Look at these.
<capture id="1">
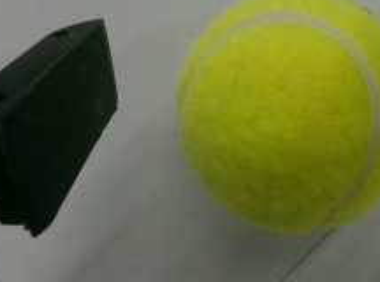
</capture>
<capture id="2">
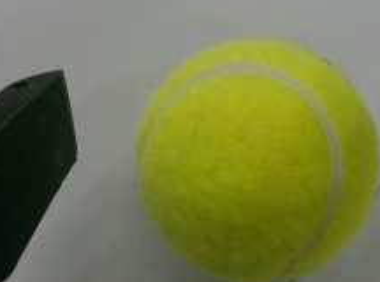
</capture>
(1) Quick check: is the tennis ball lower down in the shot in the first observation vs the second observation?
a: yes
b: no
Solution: b
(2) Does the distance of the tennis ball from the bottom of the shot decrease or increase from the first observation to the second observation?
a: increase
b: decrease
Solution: b
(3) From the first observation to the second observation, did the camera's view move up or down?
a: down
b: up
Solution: b
